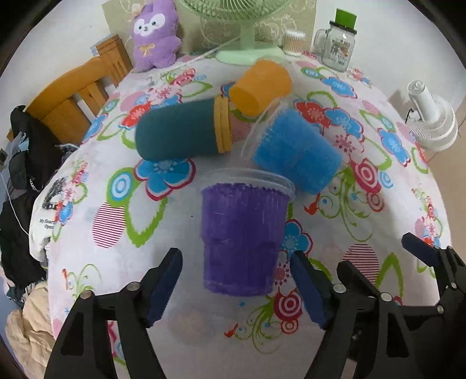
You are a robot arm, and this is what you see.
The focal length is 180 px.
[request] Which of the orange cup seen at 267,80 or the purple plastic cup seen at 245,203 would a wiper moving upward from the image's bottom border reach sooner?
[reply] the purple plastic cup
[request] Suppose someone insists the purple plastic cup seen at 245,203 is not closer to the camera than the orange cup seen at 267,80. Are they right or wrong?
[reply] wrong
